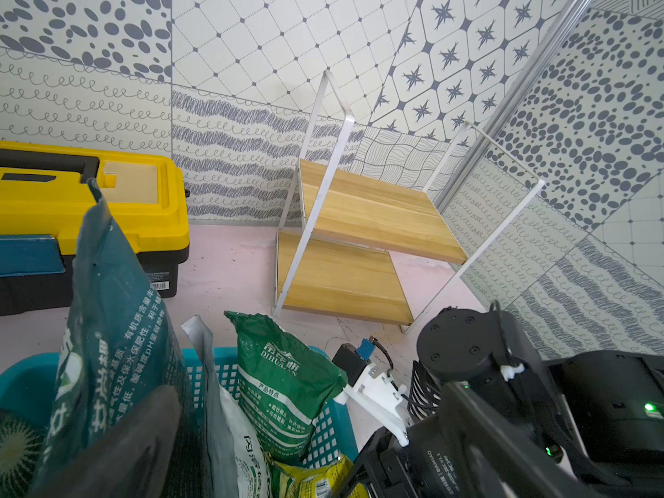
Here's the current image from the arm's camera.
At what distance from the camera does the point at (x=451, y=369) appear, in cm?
19.9
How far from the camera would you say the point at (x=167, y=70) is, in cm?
43.5
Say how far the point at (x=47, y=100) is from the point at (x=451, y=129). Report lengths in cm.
85.9
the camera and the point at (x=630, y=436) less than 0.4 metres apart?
Yep.
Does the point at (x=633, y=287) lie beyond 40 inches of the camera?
Nope.
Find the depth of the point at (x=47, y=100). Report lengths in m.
0.395
